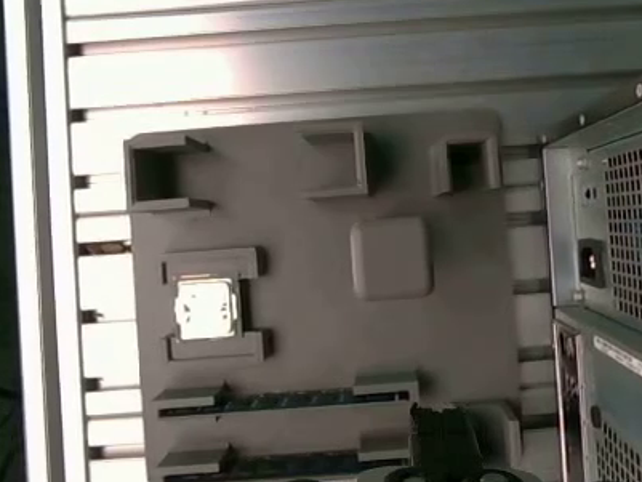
Q: So how far away from us is the cpu near (205,308) in this picture in centimeters?
A: 36.5
Q: So how far away from us is the matte grey tray near (284,216) in this picture in centimeters?
A: 37.0
Q: So how far away from us is point (178,391) in this picture in centimeters?
A: 37.5
Q: So how far away from us is point (138,399) in this picture in centimeters?
A: 39.1
Q: So how far away from us is point (588,476) in this picture in centimeters?
A: 30.8
Q: So how far away from us is point (188,159) in this picture in centimeters?
A: 37.6
